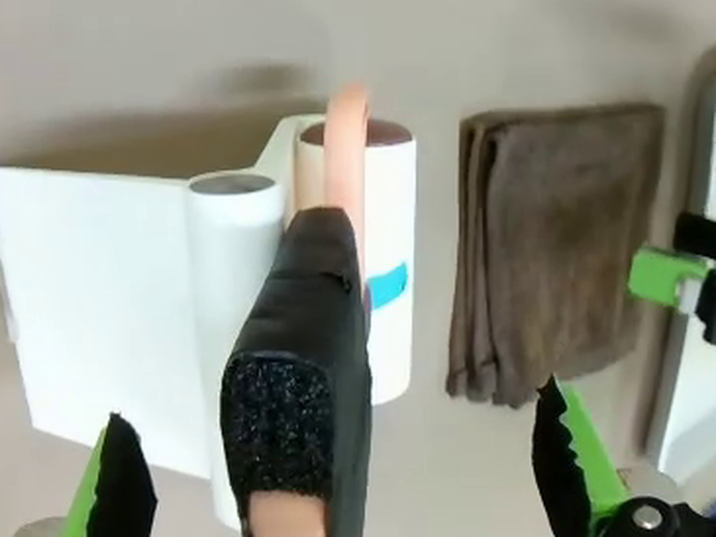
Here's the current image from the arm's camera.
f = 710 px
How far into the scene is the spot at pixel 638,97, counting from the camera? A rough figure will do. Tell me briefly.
Measured from the camera, the spot at pixel 638,97 is 41 cm away.
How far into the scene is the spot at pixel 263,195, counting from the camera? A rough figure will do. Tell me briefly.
Measured from the camera, the spot at pixel 263,195 is 17 cm away.
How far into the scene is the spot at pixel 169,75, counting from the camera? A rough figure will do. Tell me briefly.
Measured from the camera, the spot at pixel 169,75 is 25 cm away.
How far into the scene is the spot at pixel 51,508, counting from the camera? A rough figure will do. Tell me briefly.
Measured from the camera, the spot at pixel 51,508 is 27 cm away.
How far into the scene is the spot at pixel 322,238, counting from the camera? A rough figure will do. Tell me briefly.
Measured from the camera, the spot at pixel 322,238 is 17 cm away.
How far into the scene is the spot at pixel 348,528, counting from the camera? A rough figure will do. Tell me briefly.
Measured from the camera, the spot at pixel 348,528 is 15 cm away.
